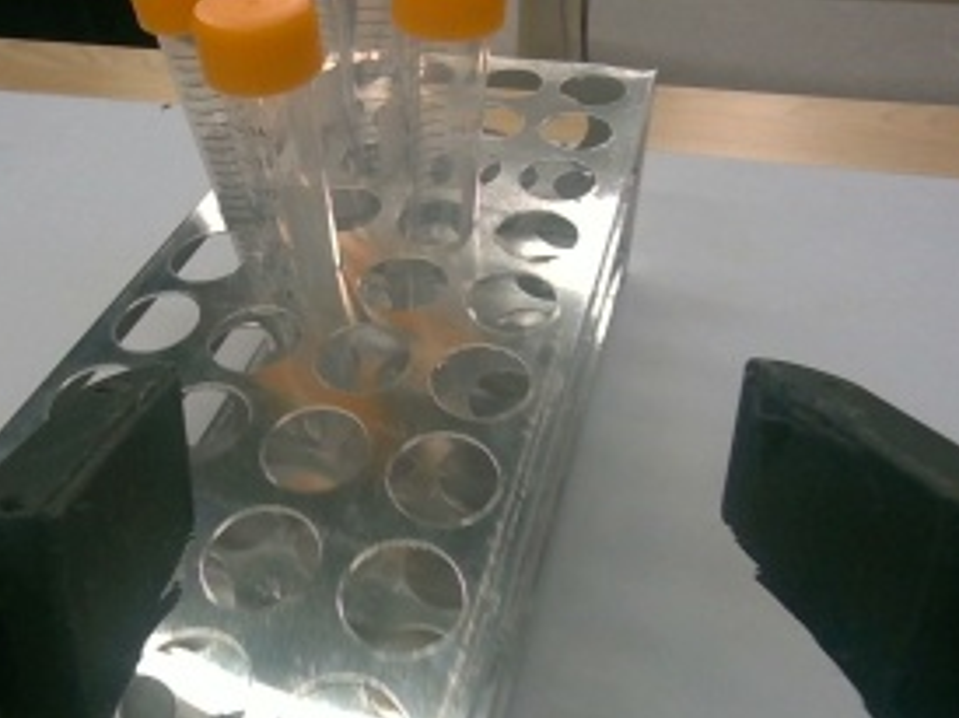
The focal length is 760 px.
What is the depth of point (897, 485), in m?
0.074
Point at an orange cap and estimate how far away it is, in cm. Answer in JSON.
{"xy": [260, 43], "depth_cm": 12.2}
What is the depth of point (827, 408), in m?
0.085
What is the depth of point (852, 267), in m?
0.268
